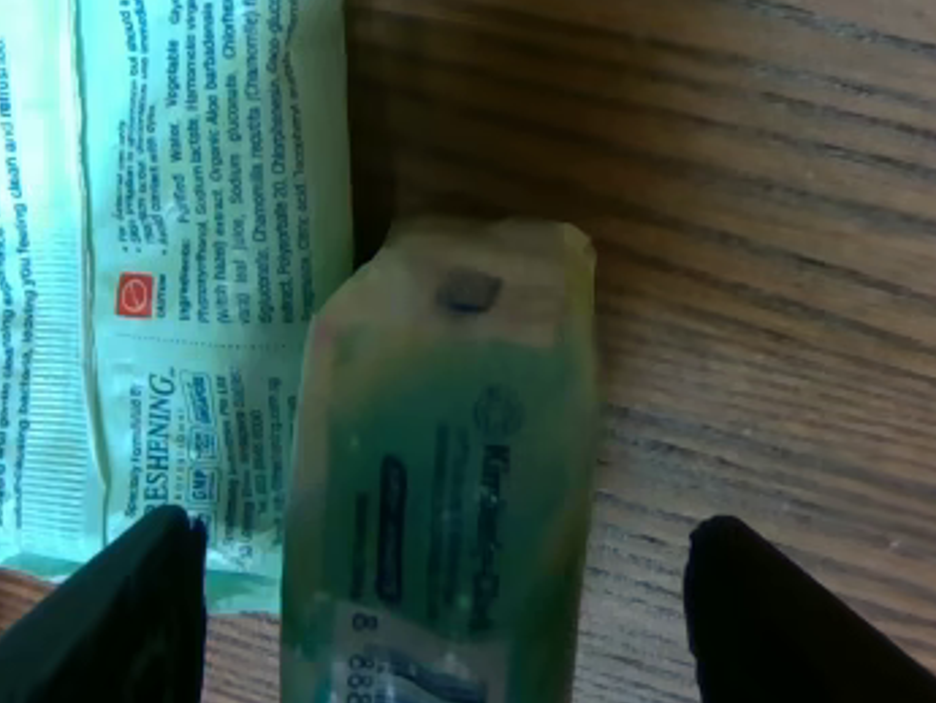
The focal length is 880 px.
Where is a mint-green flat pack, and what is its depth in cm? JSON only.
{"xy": [128, 158], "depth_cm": 10.4}
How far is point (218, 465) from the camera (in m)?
0.108
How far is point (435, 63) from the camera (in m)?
0.119
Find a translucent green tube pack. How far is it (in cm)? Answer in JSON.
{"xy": [438, 432], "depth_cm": 7.6}
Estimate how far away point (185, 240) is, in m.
0.104
